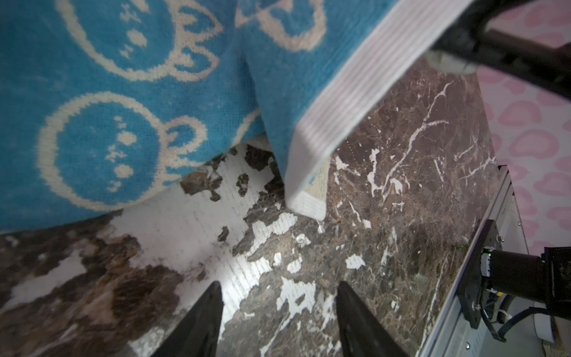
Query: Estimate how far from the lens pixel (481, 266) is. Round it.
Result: 33 cm
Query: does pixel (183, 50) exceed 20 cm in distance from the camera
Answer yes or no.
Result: No
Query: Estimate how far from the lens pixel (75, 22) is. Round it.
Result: 8 cm
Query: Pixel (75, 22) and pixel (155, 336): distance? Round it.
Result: 14 cm
